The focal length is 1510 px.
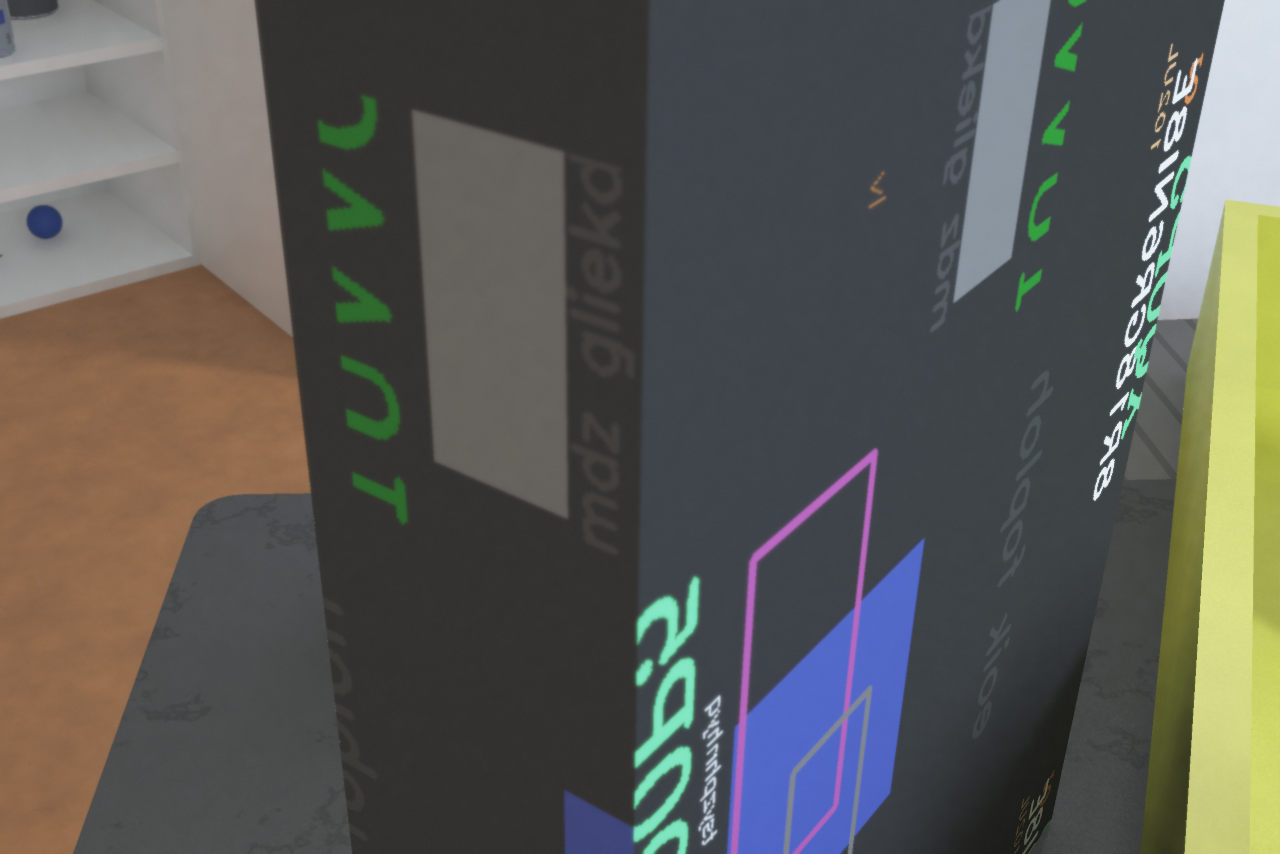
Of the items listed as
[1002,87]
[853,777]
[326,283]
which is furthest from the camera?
[853,777]

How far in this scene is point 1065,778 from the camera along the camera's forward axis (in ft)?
1.373

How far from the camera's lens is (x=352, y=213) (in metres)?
0.174

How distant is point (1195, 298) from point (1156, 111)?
0.652m

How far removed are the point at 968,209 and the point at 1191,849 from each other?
15.1cm

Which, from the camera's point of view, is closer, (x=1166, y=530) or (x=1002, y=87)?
(x=1002, y=87)

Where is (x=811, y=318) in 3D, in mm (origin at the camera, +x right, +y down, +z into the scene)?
(21, -13, 186)

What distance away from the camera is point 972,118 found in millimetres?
208

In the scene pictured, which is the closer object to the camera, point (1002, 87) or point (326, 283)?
point (326, 283)

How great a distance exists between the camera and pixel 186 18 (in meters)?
1.916

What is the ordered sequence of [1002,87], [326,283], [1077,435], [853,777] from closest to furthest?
[326,283]
[1002,87]
[853,777]
[1077,435]

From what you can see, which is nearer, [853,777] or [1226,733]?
[853,777]

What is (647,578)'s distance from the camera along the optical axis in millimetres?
172

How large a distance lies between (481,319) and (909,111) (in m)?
0.063

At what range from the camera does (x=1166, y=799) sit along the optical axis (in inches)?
13.89

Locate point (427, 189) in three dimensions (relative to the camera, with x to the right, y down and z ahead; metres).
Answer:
(-0.023, -0.026, 0.165)

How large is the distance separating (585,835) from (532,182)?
0.089m

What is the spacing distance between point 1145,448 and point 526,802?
0.431 m

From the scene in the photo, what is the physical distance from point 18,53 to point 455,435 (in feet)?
6.418

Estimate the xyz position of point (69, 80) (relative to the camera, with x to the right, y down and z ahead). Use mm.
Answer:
(-849, -516, 2248)

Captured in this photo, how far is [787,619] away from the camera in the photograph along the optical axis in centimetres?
21.0

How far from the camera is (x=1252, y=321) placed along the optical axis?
49.7cm

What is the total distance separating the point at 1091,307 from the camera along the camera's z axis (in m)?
0.284
